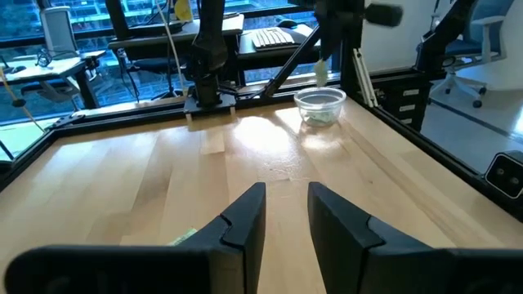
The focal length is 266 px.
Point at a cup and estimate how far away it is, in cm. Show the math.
Position in the image: (321, 106)
Opposite edges: (297, 105), (341, 105)
Size in the image = 341 - 297 = 44 px
Real size ≈ 8.4 cm
Depth = focal length · real size / size in the image = 266 · 8.4 / 44 = 50.8 cm
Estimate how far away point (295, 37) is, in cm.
85.3
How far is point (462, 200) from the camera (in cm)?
32.5
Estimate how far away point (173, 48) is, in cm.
77.5
